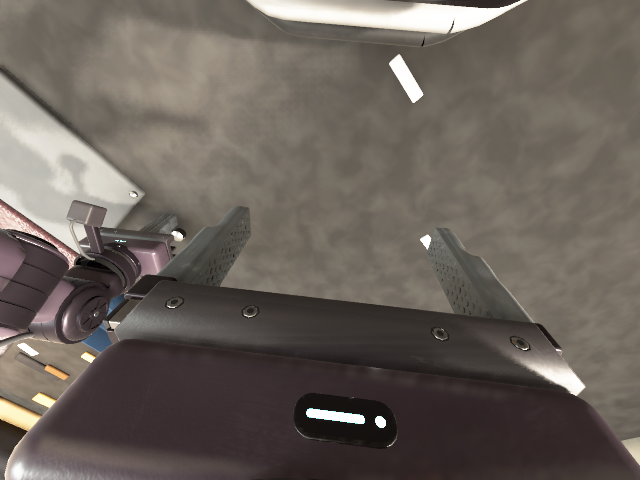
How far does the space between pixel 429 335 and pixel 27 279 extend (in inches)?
12.21

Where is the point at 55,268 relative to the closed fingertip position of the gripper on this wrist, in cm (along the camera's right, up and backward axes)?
(-25.2, -3.1, -7.6)

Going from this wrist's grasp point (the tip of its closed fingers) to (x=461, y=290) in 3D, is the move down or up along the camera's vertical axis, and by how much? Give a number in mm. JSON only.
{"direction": "down", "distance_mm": 28}

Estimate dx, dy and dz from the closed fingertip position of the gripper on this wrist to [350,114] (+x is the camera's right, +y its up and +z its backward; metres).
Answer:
(0.031, 0.171, -0.208)

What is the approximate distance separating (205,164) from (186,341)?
1.370 ft

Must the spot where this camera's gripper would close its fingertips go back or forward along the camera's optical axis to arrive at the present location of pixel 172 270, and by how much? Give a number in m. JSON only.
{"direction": "back", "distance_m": 0.061}

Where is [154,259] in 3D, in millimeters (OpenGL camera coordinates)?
(-225, -26, -359)

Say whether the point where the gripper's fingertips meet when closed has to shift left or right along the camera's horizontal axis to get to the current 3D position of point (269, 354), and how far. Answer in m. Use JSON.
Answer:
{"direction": "left", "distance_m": 0.024}

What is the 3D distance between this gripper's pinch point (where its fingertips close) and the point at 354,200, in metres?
0.281

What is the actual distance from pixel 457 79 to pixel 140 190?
50.7cm

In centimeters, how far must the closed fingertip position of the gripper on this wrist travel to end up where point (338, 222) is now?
29.5

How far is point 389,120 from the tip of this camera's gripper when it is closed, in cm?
27.8

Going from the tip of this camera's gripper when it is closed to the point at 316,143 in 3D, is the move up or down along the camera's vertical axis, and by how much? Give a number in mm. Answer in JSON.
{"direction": "up", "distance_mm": 139}

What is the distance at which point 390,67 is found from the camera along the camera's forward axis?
0.341 meters

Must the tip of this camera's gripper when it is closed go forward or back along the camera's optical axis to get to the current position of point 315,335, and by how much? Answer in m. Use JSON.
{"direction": "back", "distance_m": 0.098}

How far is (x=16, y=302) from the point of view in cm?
21.3

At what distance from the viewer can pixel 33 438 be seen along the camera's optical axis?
0.141ft

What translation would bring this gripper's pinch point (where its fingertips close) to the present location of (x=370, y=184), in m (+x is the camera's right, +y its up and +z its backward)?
(0.068, 0.083, -0.256)

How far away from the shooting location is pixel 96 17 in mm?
338

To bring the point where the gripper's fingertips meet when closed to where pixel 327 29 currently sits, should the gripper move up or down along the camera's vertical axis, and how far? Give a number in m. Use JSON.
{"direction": "up", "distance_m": 0.191}
